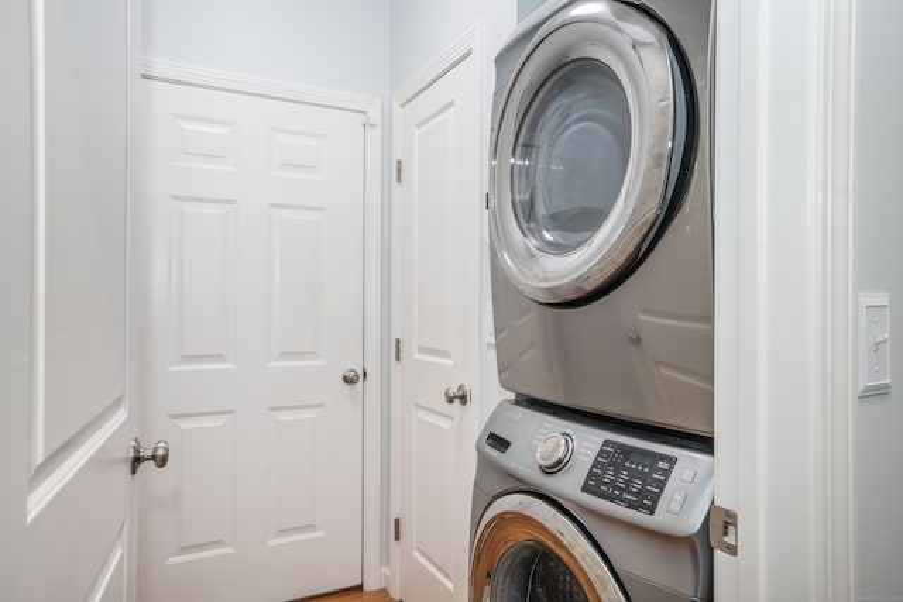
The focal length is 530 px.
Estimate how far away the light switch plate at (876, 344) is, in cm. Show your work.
Opposite edges: (873, 293), (873, 395)
Actual size ~ 13.5 cm
Size in pixels = 395 - 293 = 102 px
Distance = focal length * actual size / size in pixels = 530 * 13.5 / 102 = 70.1 cm
